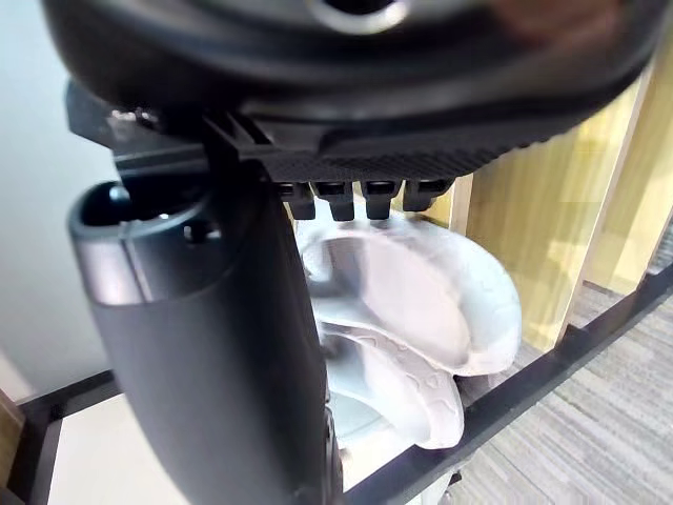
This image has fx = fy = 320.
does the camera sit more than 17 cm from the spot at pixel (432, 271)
no
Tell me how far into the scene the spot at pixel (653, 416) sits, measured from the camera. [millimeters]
549 mm
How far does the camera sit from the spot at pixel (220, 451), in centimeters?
6.5 cm
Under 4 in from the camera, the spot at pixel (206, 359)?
yes
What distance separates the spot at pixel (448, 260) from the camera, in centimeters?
13.6 cm
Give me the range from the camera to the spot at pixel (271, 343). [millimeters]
63 mm
